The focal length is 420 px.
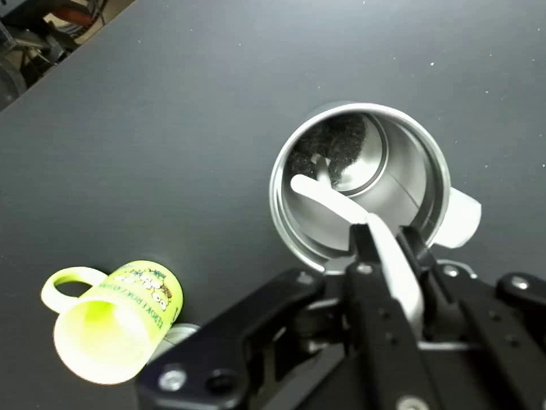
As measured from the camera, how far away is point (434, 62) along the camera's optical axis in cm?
38.7

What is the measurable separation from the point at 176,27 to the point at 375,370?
15.94 inches

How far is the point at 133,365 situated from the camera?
15.73 inches

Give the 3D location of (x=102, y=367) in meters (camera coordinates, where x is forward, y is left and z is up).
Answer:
(0.403, 0.157, -0.151)

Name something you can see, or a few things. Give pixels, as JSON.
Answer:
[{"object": "bottle brush", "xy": [330, 200]}]

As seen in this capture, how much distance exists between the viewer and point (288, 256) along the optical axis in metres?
0.448

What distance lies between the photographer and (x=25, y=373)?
0.523 metres

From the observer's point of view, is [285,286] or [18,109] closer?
[285,286]

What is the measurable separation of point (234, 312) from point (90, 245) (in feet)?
1.354

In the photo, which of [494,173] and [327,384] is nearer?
[327,384]

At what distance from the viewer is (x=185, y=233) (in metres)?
0.457

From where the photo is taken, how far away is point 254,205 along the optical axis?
1.445ft

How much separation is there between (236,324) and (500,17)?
402 mm

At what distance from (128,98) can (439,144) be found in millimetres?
313

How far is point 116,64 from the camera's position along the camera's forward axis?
42.5 cm

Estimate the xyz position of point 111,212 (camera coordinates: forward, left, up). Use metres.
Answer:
(0.462, 0.170, -0.008)

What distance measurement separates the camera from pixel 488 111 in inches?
15.38
